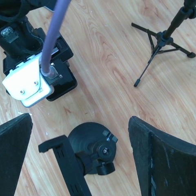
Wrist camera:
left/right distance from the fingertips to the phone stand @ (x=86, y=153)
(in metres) 0.006 to the right
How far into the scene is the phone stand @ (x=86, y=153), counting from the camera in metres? 0.193
